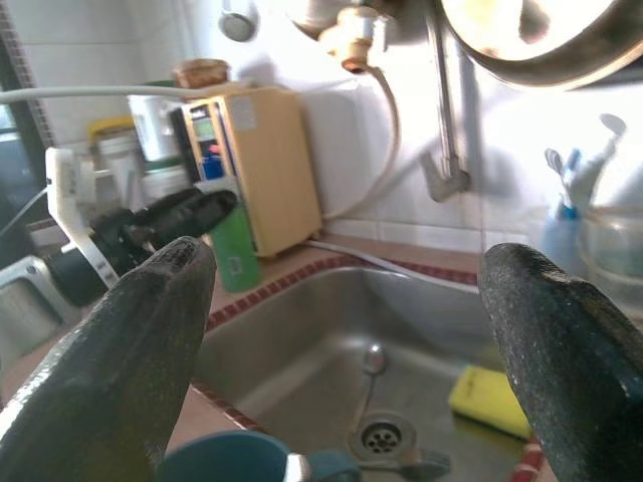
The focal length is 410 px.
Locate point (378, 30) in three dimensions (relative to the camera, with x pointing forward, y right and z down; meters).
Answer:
(0.369, 0.050, -0.190)

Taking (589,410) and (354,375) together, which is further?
(354,375)

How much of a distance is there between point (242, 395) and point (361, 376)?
18.4 centimetres

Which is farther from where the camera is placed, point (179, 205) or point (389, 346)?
point (389, 346)

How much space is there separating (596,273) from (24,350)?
0.475m

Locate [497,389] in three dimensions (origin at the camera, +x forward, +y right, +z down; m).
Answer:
(0.499, 0.217, 0.191)

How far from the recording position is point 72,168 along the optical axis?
27.1 centimetres

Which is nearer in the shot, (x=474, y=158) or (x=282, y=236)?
(x=474, y=158)

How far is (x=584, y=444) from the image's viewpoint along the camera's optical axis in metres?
0.064

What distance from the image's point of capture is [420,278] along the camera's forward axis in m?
0.566

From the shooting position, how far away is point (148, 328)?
0.064 meters

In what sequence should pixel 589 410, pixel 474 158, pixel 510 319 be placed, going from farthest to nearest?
pixel 474 158 → pixel 510 319 → pixel 589 410

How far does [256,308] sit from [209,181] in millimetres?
200

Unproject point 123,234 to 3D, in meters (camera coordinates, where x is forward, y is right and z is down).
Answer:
(0.293, -0.147, -0.001)

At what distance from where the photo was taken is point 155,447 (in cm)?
7.0

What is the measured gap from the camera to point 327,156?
747 mm

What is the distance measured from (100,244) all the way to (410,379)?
474 millimetres

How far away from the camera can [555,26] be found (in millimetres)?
373

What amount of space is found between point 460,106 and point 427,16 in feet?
0.400

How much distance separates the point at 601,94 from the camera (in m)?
0.430

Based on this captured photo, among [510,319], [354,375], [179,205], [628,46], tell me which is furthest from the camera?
[354,375]

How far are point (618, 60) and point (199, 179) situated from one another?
64.2 cm

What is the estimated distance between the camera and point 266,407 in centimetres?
57.6
